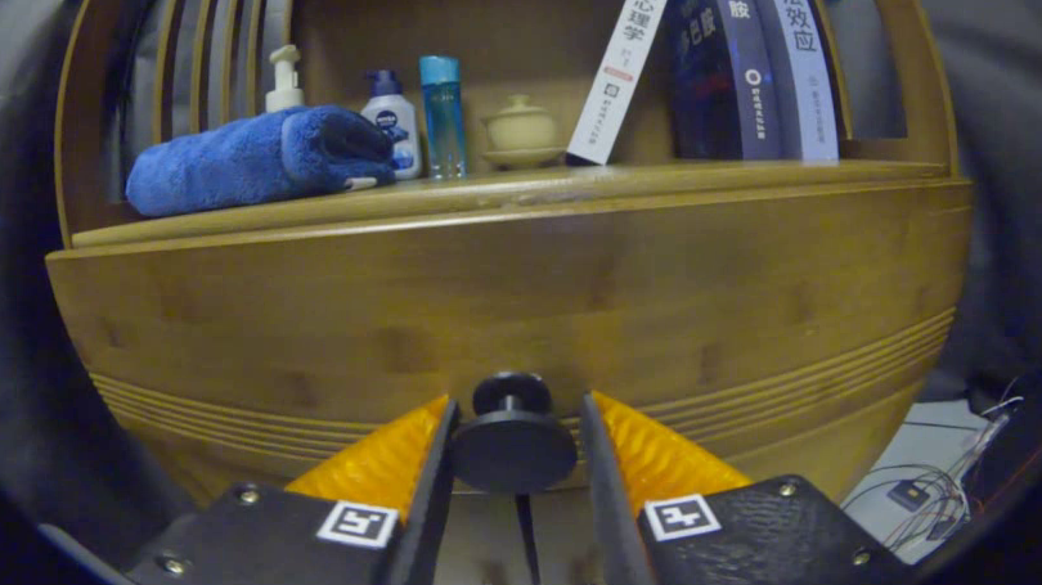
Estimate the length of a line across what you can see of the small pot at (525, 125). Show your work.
Physical size: about 6.8 cm
Opposite edges: (483, 122), (555, 122)
Size in pixels = 555 - 483 = 72 px
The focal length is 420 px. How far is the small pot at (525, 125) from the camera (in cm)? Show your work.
Depth = focal length * physical size / size in pixels = 420 * 6.8 / 72 = 39.7 cm
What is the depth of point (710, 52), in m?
0.29
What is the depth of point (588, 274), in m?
0.13
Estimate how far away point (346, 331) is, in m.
0.13
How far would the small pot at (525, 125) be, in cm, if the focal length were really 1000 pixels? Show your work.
Depth = focal length * physical size / size in pixels = 1000 * 6.8 / 72 = 94.4 cm
